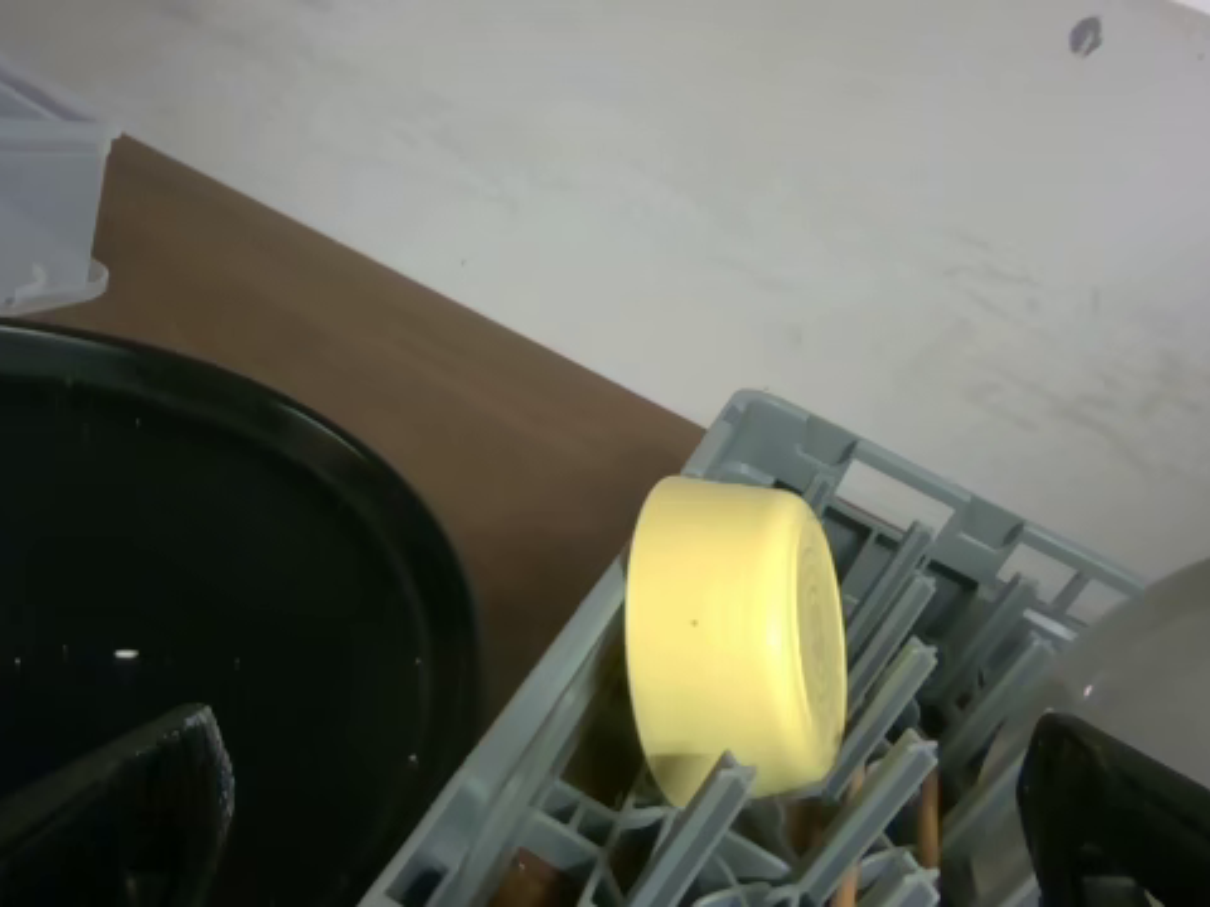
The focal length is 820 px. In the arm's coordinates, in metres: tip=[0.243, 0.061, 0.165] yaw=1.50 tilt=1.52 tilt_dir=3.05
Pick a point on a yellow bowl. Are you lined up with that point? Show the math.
Yellow bowl: pixel (734, 621)
Going straight down, the gripper lands: below the image
Error right in the image: about 0.062 m
Error up in the image: about 0.125 m
Image right, in the arm's axes = (cos(yaw), sin(yaw)) = (cos(1.50), sin(1.50)) = (0.071, 0.997)
Image up, in the arm's axes = (-sin(yaw), cos(yaw)) = (-0.997, 0.071)
Move = error right * image right + error up * image up = 0.062 * (0.071, 0.997) + 0.125 * (-0.997, 0.071) = (-0.120, 0.071) m
New position = tip + move = (0.243, 0.061) + (-0.120, 0.071) = (0.123, 0.132) m
Distance to move = sqrt((-0.120)^2 + 0.071^2) = 0.139 m
Lined up (within 0.02 m)? 0.139 >= 0.02, so no
